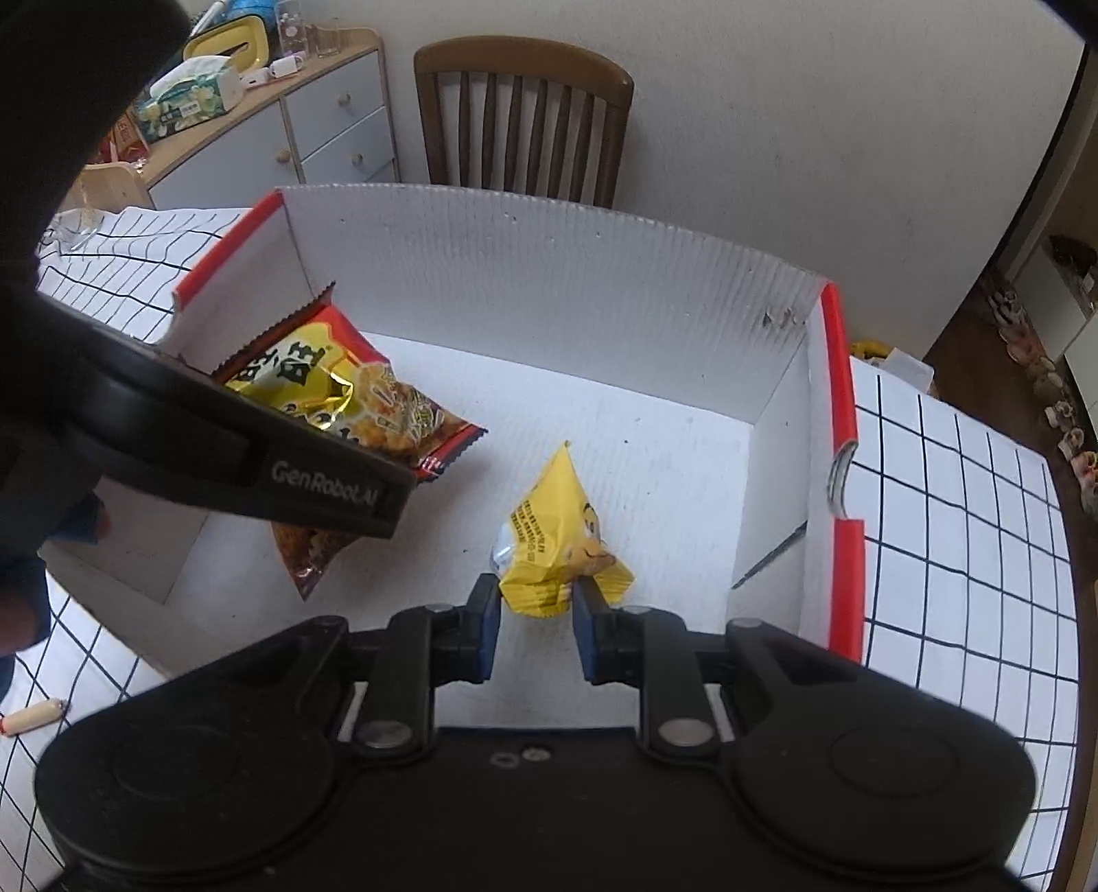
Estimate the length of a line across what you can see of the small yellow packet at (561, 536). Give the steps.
True size ~ 3.3 cm
Edges: (497, 568), (598, 519)
Size in the image = sqrt((598 - 497)**2 + (568 - 519)**2) = 112 px
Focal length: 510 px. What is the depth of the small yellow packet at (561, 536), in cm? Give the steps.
Distance from the camera = focal length * true size / size in the image = 510 * 3.3 / 112 = 15.0 cm
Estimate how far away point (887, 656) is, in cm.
20.5
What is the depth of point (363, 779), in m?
0.048
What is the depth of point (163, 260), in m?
0.357
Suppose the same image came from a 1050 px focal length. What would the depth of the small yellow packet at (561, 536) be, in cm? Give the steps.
Distance from the camera = focal length * true size / size in the image = 1050 * 3.3 / 112 = 30.9 cm
